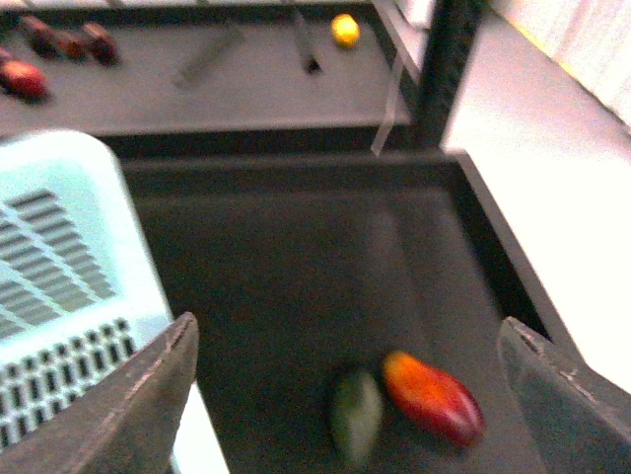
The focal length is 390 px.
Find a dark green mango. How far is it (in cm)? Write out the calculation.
Pixel: (355, 418)
Opposite edges: (329, 418), (382, 418)
Size in the image = 382 - 329 = 53 px
Actual size ≈ 5.6 cm
Depth = focal length * actual size / size in the image = 390 * 5.6 / 53 = 41.2 cm
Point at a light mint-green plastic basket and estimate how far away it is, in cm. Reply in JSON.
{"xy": [59, 227], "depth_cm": 28.3}
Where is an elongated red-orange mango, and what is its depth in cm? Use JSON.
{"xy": [434, 398], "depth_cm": 42.5}
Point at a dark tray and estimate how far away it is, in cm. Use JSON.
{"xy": [277, 268], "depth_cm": 61.0}
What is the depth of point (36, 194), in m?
0.257
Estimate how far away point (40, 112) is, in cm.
88.9
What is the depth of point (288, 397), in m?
0.466
